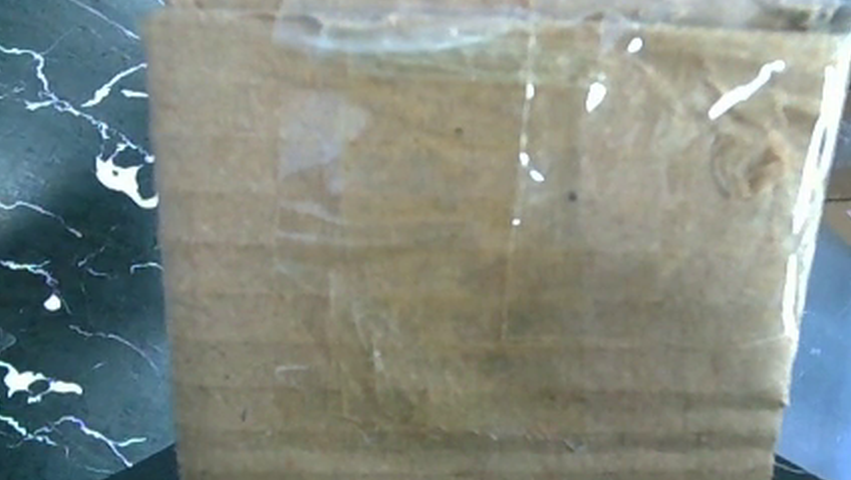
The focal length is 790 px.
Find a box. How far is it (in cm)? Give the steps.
Position in the image: (474, 242)
Edges: (171, 347), (791, 362)
Size in pixels = sqrt((791 - 171)^2 + (362 - 347)^2) = 620 px
Actual size ≈ 5.1 cm
Depth = focal length * actual size / size in pixels = 790 * 5.1 / 620 = 6.5 cm
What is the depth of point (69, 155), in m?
0.305
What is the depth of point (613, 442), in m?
0.066
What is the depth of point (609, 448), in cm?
6.6
